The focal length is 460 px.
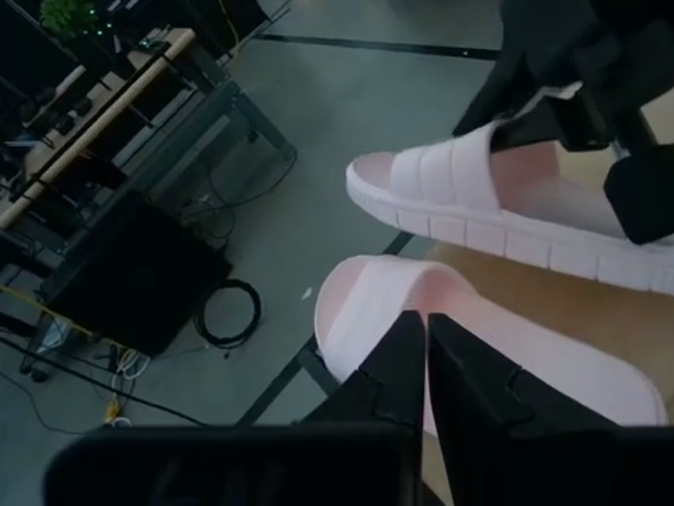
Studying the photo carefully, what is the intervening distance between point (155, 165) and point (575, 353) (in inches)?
90.82

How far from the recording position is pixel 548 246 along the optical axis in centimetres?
24.2

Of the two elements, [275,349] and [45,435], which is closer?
[275,349]

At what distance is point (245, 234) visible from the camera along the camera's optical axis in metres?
2.471

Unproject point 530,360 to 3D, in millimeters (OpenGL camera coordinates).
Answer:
(109, -61, -247)

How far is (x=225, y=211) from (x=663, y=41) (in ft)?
8.646

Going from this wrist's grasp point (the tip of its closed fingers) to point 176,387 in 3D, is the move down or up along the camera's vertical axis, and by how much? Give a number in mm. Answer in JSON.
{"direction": "down", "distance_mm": 571}

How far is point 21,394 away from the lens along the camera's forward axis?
9.015 feet

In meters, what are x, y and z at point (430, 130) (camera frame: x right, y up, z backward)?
(0.434, 0.568, -2.072)

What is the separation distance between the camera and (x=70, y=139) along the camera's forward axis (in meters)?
2.111

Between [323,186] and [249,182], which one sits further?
[249,182]

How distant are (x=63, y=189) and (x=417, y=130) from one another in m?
1.647

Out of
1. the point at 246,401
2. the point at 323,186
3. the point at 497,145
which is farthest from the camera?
the point at 323,186

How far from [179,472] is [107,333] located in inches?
88.99

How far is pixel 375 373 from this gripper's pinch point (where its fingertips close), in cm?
3.8

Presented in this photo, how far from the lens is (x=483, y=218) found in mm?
259

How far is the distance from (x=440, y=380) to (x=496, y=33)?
2540 mm

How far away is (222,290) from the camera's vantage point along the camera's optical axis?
2.221m

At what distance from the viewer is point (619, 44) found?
0.523 ft

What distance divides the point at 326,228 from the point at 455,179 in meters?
1.844

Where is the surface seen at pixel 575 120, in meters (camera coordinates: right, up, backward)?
(0.117, 0.065, -0.213)

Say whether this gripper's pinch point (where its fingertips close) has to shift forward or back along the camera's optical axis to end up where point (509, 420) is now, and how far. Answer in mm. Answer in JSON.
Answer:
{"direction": "back", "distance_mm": 51}

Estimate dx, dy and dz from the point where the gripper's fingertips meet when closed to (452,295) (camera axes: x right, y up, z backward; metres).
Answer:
(0.054, -0.008, -0.180)

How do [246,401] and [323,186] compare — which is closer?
[246,401]

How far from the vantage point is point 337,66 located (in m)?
3.000

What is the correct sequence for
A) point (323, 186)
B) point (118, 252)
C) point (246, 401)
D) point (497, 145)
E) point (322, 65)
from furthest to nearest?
point (322, 65), point (323, 186), point (118, 252), point (246, 401), point (497, 145)

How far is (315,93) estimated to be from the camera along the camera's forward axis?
2954 millimetres
